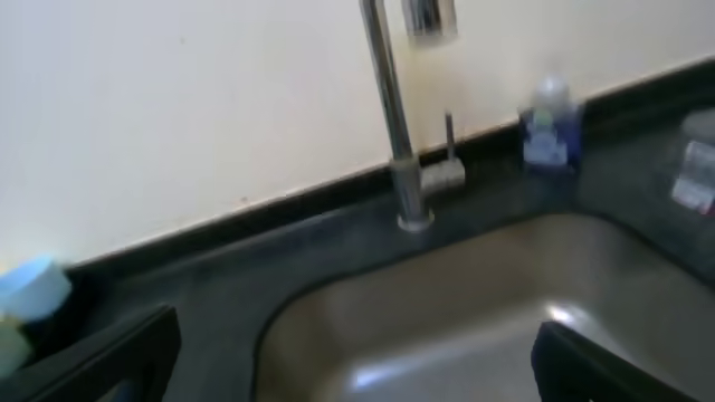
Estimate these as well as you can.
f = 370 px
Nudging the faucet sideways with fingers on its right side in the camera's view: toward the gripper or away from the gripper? toward the gripper
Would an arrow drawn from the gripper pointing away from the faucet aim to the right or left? left
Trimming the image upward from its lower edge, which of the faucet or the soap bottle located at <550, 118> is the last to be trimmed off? the soap bottle
